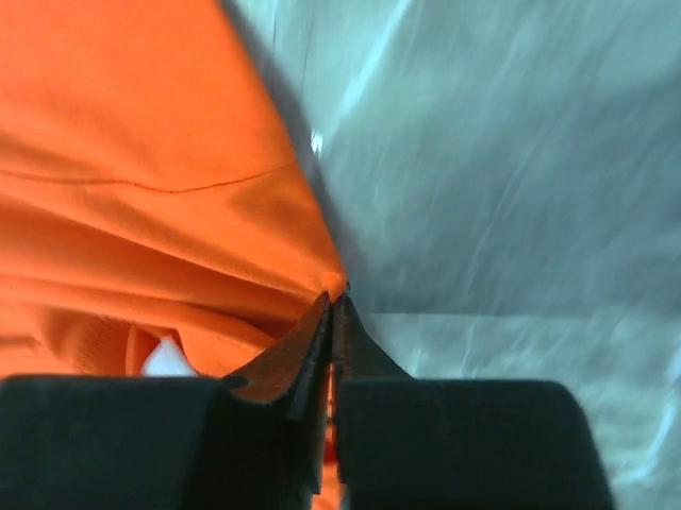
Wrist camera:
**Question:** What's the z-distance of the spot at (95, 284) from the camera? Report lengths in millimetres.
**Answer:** 153mm

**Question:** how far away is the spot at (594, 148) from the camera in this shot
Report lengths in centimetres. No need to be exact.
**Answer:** 10cm

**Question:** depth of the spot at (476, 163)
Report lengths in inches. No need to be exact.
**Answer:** 4in

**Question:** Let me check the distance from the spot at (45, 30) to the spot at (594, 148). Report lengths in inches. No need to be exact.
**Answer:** 6in

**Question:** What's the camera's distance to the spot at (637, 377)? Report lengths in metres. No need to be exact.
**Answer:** 0.15m

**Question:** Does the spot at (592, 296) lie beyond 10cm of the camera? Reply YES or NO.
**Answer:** YES

